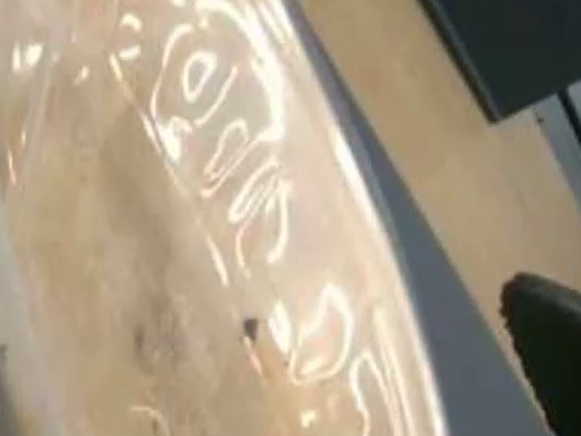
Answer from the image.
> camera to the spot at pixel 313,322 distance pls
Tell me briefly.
Maybe 22.8 centimeters.
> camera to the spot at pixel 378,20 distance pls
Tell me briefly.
Maybe 47.1 centimeters.
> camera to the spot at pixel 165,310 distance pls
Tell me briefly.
Maybe 20.4 centimeters.
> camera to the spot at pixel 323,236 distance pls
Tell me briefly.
Maybe 22.8 centimeters.
